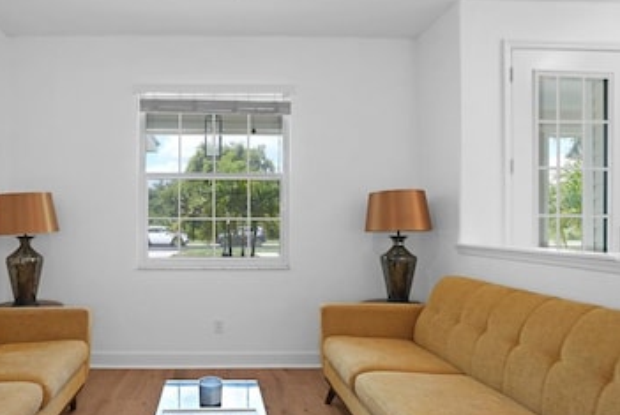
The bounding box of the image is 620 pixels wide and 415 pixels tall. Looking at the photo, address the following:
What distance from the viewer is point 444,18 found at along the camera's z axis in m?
4.11

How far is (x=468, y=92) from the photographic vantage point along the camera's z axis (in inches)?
151

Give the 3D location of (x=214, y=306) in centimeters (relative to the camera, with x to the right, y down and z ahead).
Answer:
(-81, 82, 416)

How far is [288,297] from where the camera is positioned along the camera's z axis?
4.28 meters

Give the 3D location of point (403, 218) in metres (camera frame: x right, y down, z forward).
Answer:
(0.64, 0.08, 3.90)

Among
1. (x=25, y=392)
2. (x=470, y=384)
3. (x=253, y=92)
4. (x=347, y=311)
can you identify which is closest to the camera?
(x=25, y=392)

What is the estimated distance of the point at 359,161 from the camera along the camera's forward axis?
14.6ft

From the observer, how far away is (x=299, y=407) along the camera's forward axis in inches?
131

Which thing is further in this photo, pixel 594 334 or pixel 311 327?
pixel 311 327

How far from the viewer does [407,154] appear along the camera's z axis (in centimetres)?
455

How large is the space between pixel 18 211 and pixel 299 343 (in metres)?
2.43

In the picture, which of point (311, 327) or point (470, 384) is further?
point (311, 327)

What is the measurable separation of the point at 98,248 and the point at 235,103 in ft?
5.44

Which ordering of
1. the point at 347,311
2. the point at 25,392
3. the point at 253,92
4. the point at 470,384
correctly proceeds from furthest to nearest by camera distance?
the point at 253,92 → the point at 347,311 → the point at 470,384 → the point at 25,392

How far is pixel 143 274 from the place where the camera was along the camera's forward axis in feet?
13.3

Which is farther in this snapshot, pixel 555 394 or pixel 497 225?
pixel 497 225

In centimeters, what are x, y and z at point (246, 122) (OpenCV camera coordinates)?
(-57, -72, 436)

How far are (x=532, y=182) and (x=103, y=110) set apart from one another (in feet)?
10.8

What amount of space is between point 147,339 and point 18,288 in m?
1.13

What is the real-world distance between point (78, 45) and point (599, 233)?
4181mm

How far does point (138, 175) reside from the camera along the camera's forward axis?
4.07 meters

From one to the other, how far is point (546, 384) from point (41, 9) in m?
3.79

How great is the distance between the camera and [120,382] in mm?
3597
